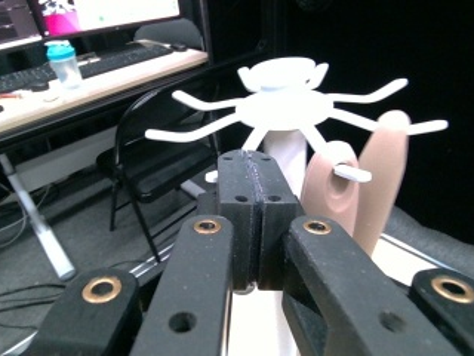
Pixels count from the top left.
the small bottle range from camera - 111.7 cm.
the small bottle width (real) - 8.1 cm.
